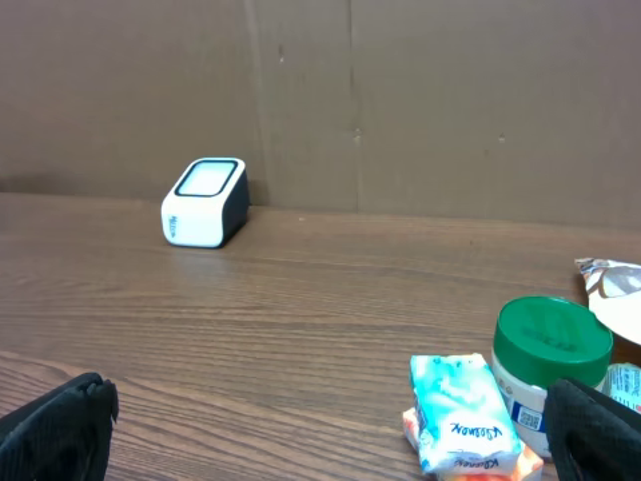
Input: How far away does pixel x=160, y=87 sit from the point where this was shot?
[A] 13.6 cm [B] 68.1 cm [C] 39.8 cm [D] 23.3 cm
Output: B
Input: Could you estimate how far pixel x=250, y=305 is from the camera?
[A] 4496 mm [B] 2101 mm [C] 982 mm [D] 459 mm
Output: D
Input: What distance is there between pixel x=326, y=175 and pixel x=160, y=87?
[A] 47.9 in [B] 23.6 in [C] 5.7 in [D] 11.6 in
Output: D
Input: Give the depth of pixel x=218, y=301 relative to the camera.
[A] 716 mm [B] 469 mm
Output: B
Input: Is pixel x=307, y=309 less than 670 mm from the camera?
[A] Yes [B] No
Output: A
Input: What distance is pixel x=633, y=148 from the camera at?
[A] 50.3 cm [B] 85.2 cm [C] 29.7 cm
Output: A
